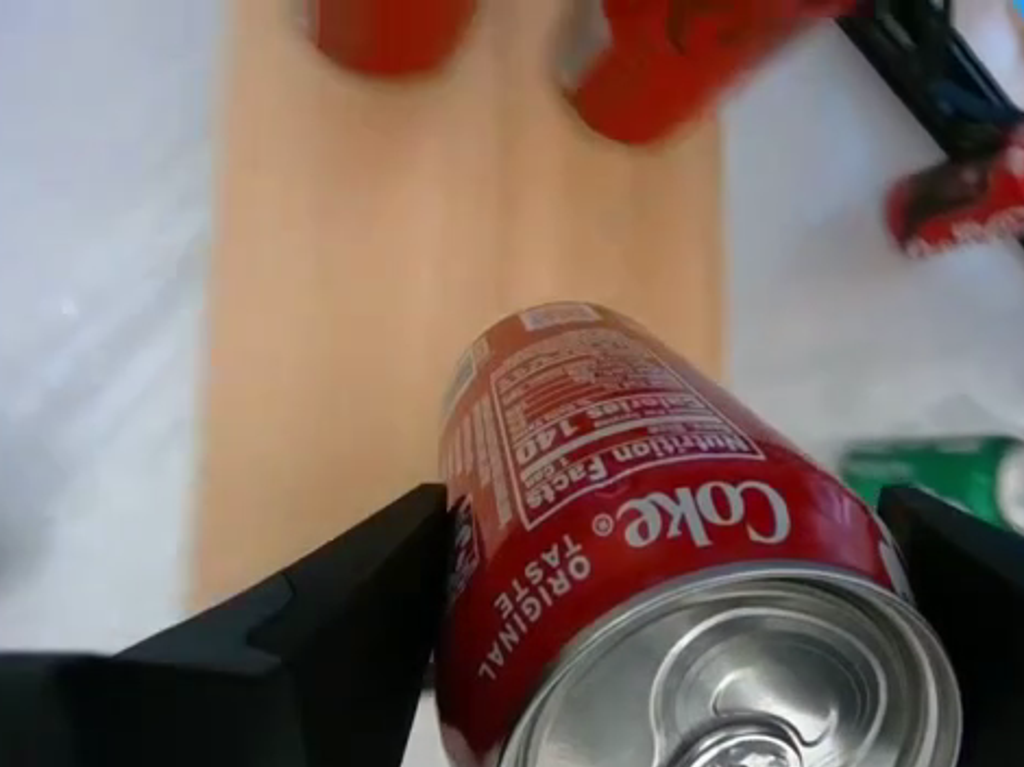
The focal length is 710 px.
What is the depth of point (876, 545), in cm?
7.7
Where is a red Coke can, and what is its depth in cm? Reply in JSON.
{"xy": [669, 543], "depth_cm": 7.2}
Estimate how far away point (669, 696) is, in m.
0.07
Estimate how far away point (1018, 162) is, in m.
0.43
